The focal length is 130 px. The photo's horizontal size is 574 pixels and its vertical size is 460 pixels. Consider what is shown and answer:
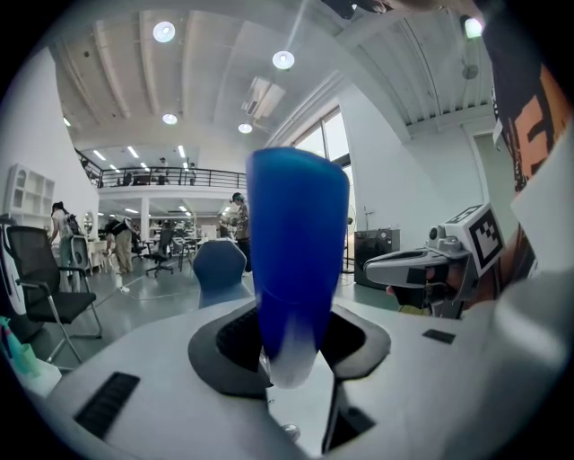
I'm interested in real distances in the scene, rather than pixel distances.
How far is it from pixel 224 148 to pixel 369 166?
6118 millimetres

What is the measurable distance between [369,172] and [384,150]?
522 mm

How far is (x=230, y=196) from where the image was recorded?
5.66 meters

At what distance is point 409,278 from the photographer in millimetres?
123

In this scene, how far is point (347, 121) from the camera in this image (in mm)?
2673

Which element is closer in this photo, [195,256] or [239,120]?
[195,256]

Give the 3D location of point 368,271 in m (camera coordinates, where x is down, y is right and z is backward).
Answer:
(0.057, 0.108, -0.163)

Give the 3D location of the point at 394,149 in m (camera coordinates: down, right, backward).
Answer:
(-1.492, 1.976, -1.930)

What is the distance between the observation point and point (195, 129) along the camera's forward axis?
4623 mm

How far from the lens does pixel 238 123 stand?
5.01 meters

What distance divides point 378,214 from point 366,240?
85.0 centimetres

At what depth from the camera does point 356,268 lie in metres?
2.02

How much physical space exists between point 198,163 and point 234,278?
6.29 meters

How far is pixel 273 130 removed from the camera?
4.90 meters

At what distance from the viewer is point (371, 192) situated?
2.44 meters

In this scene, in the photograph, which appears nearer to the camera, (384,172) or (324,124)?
(384,172)

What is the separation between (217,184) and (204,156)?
1490 mm

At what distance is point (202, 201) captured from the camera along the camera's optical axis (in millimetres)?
5704

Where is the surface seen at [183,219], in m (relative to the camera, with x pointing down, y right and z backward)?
(-0.408, -4.421, -4.867)

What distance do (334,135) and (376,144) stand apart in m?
1.86

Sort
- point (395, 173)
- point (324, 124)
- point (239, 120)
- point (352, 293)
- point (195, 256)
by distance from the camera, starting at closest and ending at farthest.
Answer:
point (195, 256) → point (352, 293) → point (395, 173) → point (324, 124) → point (239, 120)

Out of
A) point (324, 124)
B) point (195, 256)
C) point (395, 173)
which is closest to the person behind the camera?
point (195, 256)
